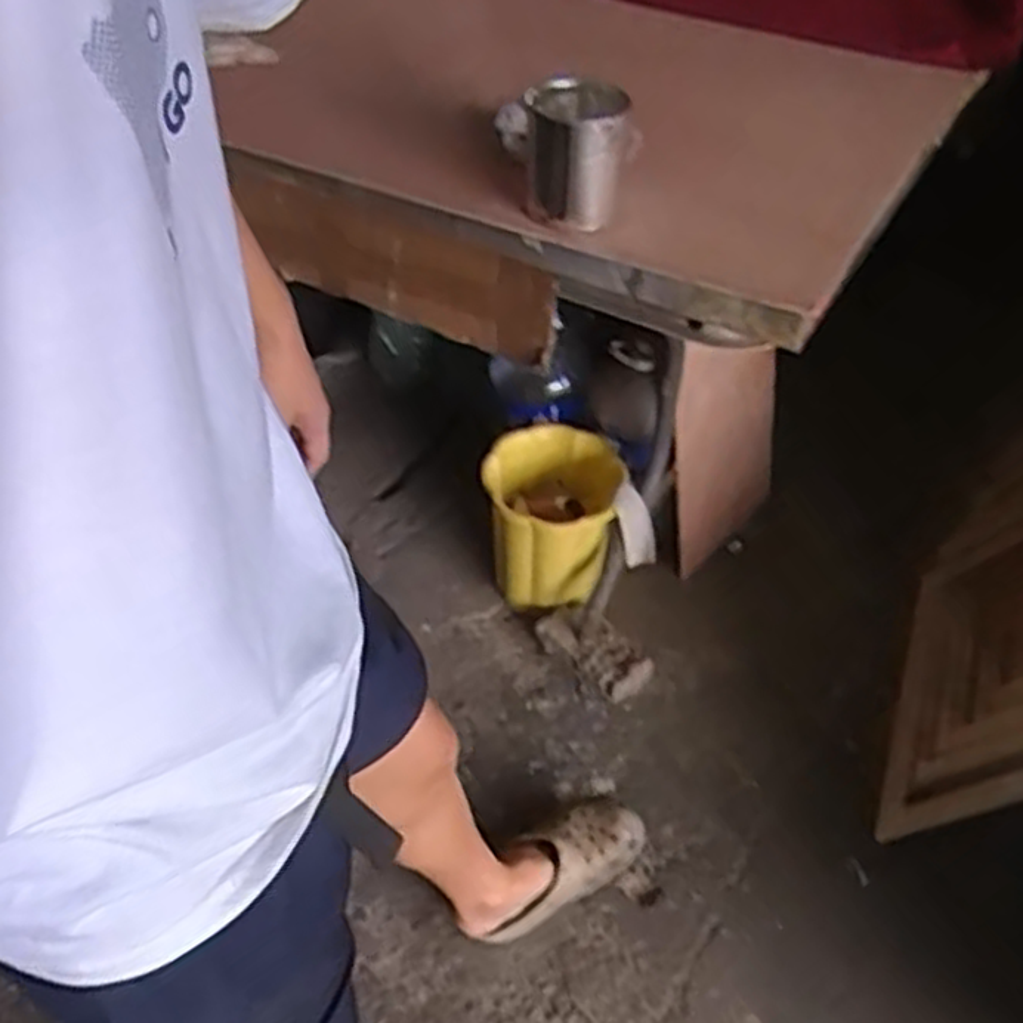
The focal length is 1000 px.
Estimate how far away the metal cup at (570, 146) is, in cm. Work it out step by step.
Edges: (577, 77), (577, 230)
True size ≈ 15.0 cm
Size in pixels = 230 - 77 = 153 px
Depth = focal length × true size / size in pixels = 1000 × 15.0 / 153 = 98.0 cm
